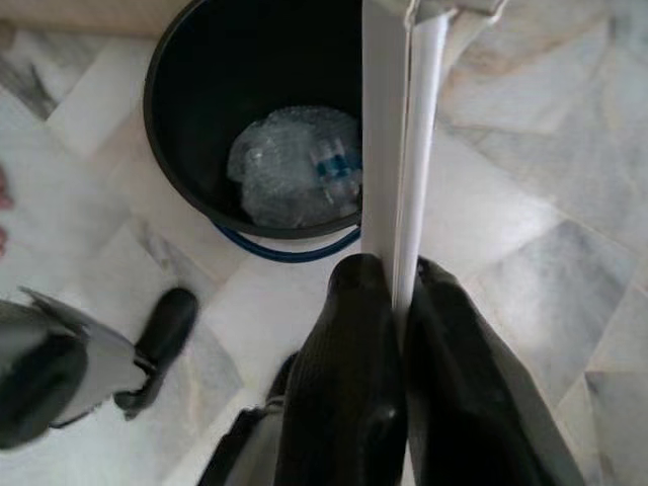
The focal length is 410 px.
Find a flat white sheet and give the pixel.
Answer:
(391, 123)

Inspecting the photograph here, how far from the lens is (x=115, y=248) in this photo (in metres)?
0.674

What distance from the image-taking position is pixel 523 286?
67.2 cm

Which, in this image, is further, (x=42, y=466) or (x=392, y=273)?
(x=42, y=466)

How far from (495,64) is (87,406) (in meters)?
0.779

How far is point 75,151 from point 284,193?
15.16 inches

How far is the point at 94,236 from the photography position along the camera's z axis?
2.223ft

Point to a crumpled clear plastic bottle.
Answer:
(289, 167)

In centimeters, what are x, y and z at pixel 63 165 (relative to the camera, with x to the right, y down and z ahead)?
(-44.8, -12.3, 69.6)

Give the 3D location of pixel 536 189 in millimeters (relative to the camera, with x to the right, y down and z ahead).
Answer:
(361, -80, 691)

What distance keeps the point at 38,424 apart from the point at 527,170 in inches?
28.72

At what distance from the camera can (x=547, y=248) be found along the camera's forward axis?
68.0cm

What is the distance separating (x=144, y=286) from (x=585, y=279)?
0.730 meters

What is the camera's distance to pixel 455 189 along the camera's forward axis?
68.8 cm

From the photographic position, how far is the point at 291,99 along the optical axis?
63.7cm

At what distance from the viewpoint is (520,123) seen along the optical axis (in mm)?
705

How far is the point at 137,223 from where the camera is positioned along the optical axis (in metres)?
0.679

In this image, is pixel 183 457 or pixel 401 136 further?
pixel 183 457
